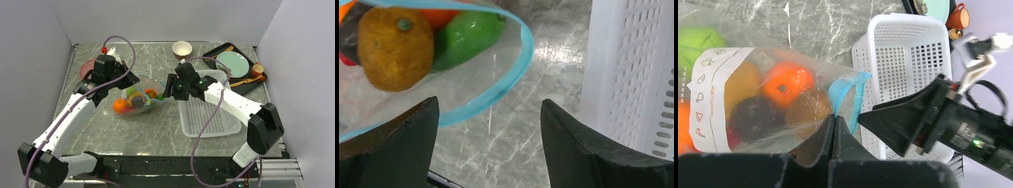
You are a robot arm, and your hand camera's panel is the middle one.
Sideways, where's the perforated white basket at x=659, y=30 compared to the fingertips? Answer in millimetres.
Something like 123 millimetres right.

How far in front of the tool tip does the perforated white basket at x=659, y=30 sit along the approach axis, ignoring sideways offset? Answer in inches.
I'd say 2.7 inches.

